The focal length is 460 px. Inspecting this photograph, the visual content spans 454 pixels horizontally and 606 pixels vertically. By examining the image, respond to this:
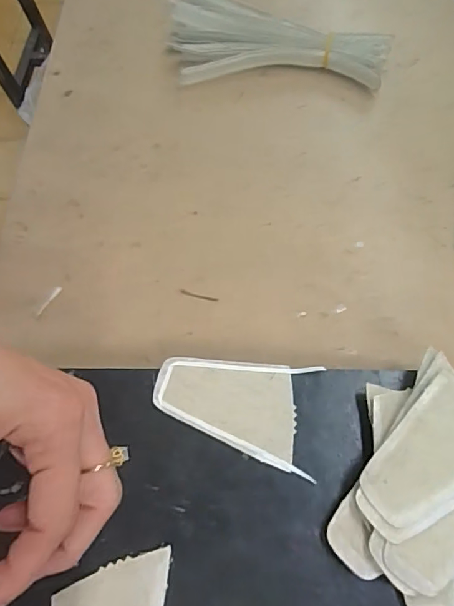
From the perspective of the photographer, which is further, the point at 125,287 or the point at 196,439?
the point at 125,287

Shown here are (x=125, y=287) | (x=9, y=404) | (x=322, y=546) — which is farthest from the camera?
(x=125, y=287)

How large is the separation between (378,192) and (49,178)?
267mm

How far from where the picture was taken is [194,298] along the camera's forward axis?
13.41 inches

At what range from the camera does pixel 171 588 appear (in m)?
0.261

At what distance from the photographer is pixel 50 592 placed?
0.869ft

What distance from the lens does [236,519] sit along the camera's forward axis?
27.0cm

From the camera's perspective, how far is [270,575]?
0.259m

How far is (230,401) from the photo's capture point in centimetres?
28.8

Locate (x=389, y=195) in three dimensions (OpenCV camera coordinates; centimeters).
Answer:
(13.6, -9.1, 35.7)

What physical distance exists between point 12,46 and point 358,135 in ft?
4.409

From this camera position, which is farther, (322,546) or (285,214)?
(285,214)

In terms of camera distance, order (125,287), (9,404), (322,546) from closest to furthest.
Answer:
(9,404) → (322,546) → (125,287)

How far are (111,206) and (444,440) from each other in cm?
28.8

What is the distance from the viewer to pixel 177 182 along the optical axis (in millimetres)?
378

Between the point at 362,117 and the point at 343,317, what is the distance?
0.619ft

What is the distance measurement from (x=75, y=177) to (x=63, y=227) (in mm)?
49

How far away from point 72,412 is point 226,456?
109 mm

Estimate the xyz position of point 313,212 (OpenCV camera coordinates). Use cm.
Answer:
(7.1, -7.5, 35.4)

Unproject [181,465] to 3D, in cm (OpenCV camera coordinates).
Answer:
(-2.2, 8.8, 28.0)

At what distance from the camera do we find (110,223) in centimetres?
36.9

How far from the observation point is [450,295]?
0.322 meters
